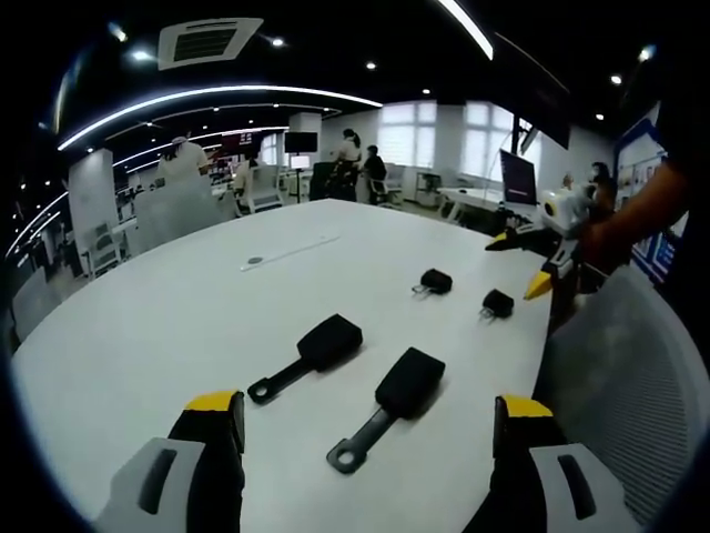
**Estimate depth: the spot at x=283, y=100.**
143.1in

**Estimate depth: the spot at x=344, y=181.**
109.2in

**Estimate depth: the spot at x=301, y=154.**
126.1in

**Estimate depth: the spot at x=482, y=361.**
10.8in

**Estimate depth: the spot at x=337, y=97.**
143.9in

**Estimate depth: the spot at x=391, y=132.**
155.4in

